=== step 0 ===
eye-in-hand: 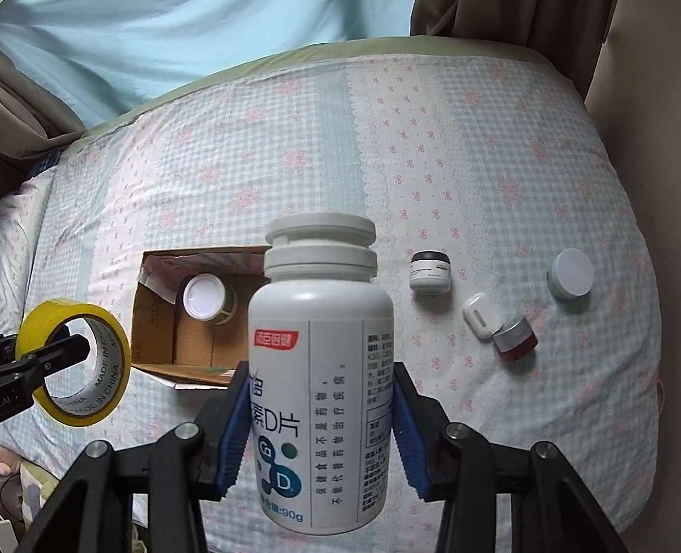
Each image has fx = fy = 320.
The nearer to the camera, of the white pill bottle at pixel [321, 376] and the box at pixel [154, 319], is the white pill bottle.
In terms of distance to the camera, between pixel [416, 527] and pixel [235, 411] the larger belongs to pixel [416, 527].
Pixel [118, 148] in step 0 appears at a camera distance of 63.1 centimeters.
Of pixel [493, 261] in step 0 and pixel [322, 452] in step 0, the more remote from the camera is pixel [493, 261] in step 0.
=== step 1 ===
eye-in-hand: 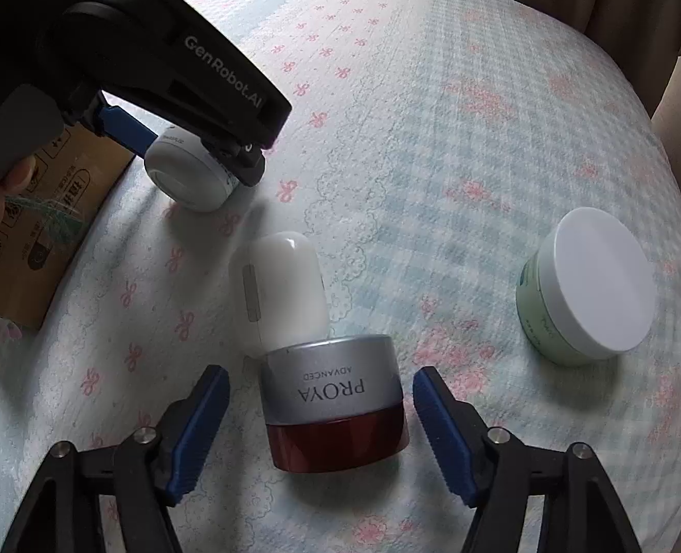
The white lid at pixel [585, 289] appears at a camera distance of 9.9 centimeters.
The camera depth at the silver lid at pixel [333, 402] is 8.8 centimeters.
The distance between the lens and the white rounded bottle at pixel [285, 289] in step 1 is 13.3 centimeters.
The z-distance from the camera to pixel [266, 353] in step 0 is 8.5 centimeters.
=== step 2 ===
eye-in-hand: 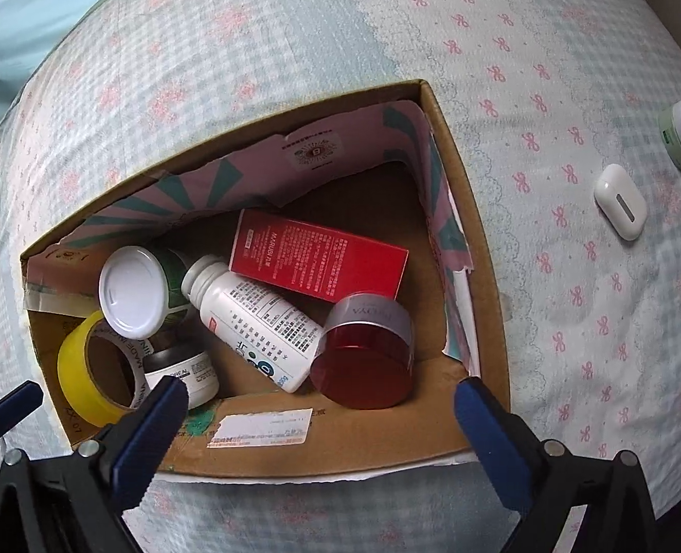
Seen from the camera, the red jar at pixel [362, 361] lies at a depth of 15.1 centimeters.
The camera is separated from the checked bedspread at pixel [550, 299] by 19.5 centimeters.
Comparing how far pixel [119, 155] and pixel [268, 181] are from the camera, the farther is pixel [119, 155].
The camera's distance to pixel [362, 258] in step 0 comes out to 9.5 centimeters.
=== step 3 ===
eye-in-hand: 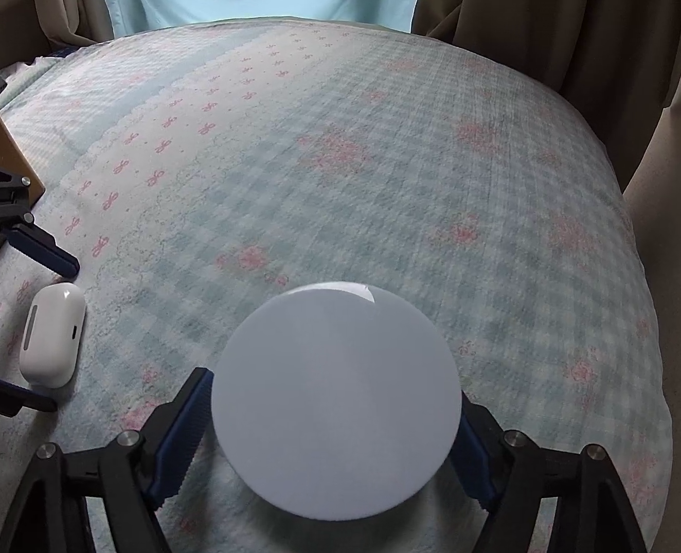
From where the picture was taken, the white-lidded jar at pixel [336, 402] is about 7.5 centimeters away.
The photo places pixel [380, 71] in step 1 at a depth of 21.0 centimeters.
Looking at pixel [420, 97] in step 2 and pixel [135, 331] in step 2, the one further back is pixel [135, 331] in step 2.
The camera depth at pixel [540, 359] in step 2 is 19.5 centimeters.
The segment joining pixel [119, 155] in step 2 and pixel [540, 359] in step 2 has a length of 42.1 centimeters.
